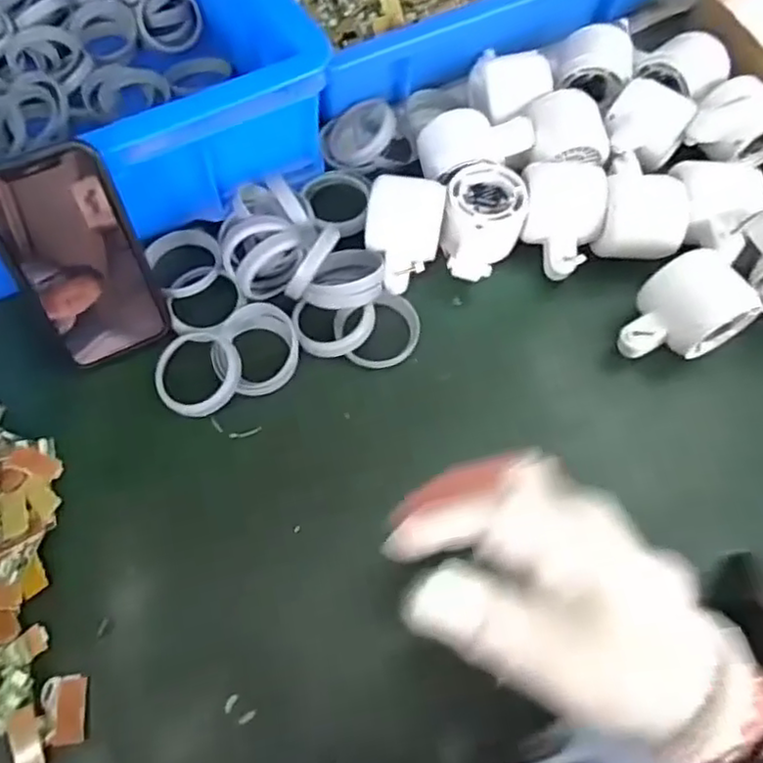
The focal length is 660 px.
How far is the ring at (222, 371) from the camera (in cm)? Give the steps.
Edges: (154, 373), (242, 373)
True size: about 5.9 cm
Size in pixels = 242 - 154 = 88 px
Distance from the camera = focal length * true size / size in pixels = 660 * 5.9 / 88 = 44.3 cm
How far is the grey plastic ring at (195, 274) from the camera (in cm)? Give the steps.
Edges: (153, 271), (217, 240)
True size: about 5.2 cm
Size in pixels = sqrt((217 - 153)^2 + (271 - 240)^2) = 71 px
Distance from the camera = focal length * true size / size in pixels = 660 * 5.2 / 71 = 48.3 cm
